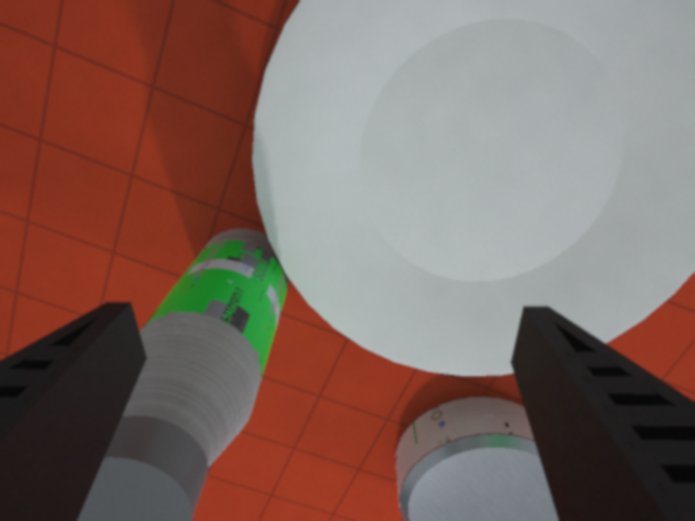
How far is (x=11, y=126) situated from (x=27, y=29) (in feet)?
0.133

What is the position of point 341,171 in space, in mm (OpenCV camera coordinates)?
(-3, -37, 200)

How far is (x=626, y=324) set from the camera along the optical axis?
0.213 metres

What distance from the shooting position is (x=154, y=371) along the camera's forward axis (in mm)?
128

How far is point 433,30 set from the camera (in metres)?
0.181

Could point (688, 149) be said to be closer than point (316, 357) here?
Yes

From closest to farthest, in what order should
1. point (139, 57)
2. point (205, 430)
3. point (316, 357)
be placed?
point (205, 430)
point (139, 57)
point (316, 357)

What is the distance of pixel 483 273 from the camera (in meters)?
0.221

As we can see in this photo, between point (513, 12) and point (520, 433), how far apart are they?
0.180 meters

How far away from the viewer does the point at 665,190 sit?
197mm

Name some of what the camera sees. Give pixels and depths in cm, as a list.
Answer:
- can (471,464): 22.6 cm
- bottle (193,381): 12.8 cm
- plate (479,168): 20.2 cm

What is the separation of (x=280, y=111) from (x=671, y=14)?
14.2 centimetres

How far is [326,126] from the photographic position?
0.625 feet

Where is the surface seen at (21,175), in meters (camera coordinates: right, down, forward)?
(-0.142, -0.037, 0.211)

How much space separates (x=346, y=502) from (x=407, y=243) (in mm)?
168

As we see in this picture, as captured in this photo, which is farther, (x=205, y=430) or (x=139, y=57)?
(x=139, y=57)

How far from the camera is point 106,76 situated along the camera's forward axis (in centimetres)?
19.4

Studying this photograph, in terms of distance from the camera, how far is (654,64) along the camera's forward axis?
0.180 meters
